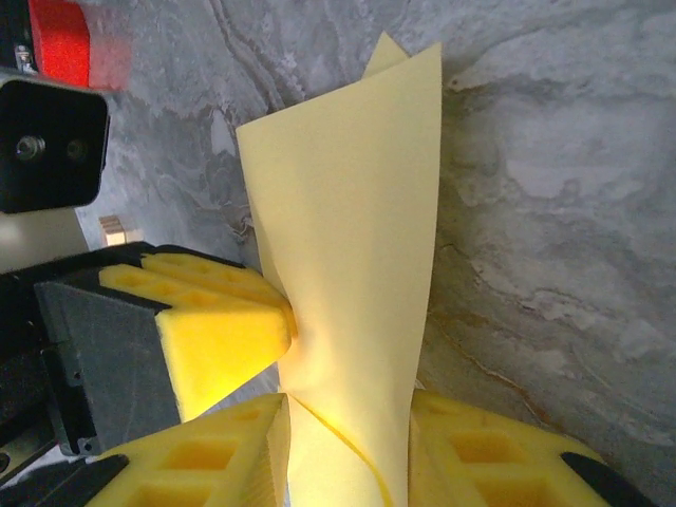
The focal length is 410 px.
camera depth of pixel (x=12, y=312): 12.4 centimetres
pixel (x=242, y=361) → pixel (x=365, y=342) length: 4.1 centimetres
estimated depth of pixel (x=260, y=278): 15.8 centimetres
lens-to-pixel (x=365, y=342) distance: 11.4 centimetres
